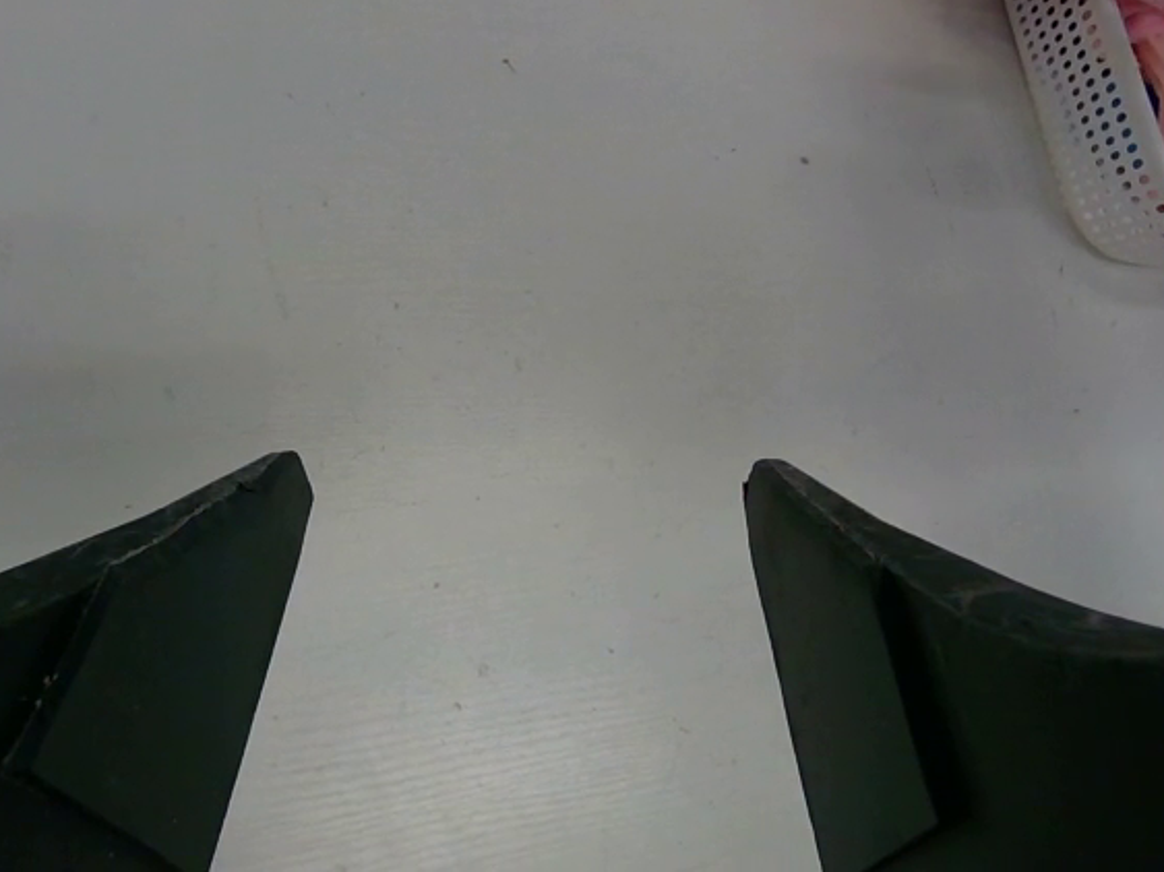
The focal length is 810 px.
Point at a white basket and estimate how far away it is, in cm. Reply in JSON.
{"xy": [1094, 108], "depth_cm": 57.0}
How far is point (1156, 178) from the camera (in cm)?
53.5
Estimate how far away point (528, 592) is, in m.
0.395
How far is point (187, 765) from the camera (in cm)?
10.6
